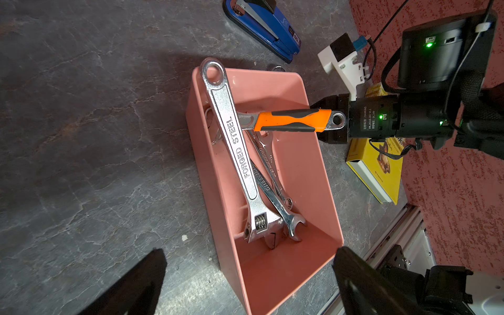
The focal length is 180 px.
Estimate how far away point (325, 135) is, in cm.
26.9
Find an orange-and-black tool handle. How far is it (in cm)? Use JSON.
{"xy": [308, 120], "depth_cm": 23.1}
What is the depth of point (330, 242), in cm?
24.5
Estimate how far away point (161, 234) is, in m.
0.205
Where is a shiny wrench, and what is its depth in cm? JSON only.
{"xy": [264, 222], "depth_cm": 24.9}
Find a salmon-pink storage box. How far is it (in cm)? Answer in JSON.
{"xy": [264, 273], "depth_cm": 21.9}
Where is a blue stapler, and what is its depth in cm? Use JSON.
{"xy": [258, 15], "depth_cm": 30.3}
